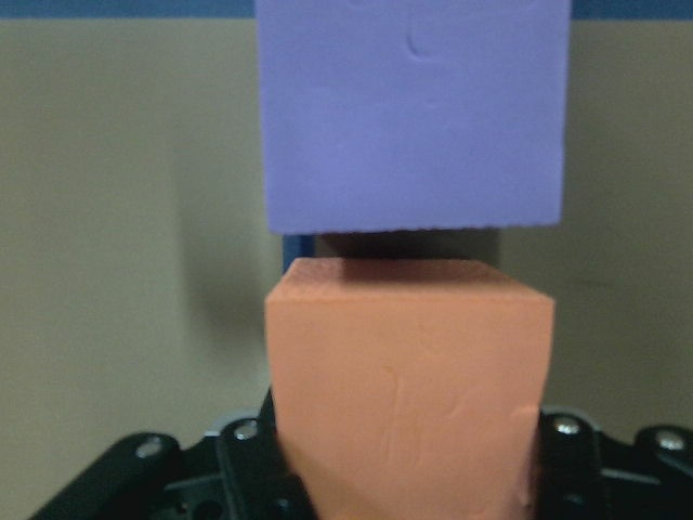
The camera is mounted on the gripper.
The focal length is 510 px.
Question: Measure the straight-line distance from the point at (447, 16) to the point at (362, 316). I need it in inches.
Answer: about 2.4 inches

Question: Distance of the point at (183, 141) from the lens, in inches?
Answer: about 6.3 inches

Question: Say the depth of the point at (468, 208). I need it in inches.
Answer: about 4.0 inches

